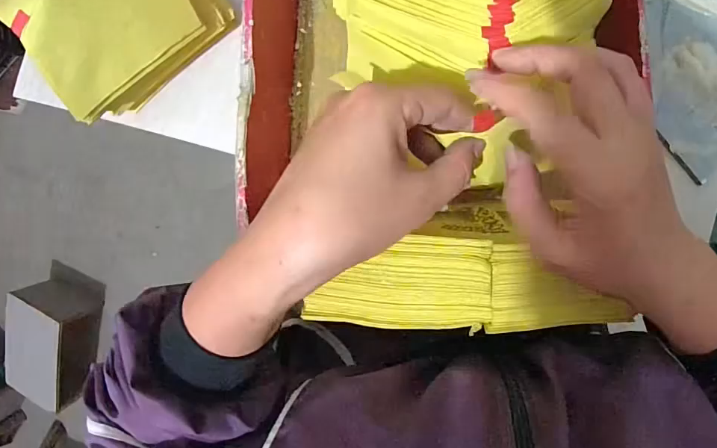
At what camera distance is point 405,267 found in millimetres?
267

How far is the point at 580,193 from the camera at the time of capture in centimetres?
18.9

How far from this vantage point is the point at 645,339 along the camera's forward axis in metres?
0.25

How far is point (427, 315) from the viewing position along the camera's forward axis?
10.56 inches

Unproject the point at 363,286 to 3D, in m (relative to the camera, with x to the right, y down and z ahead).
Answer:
(0.003, 0.037, 0.270)

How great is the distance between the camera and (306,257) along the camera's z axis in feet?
0.64

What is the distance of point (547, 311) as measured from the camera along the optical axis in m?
0.26

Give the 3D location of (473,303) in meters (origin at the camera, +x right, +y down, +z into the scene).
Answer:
(0.068, 0.048, 0.265)

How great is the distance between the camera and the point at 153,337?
236 millimetres

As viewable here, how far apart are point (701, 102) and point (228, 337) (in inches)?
18.08

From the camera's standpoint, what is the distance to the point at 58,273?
3.991ft

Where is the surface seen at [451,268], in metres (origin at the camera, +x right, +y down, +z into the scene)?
(0.055, 0.026, 0.265)

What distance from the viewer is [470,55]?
10.26 inches
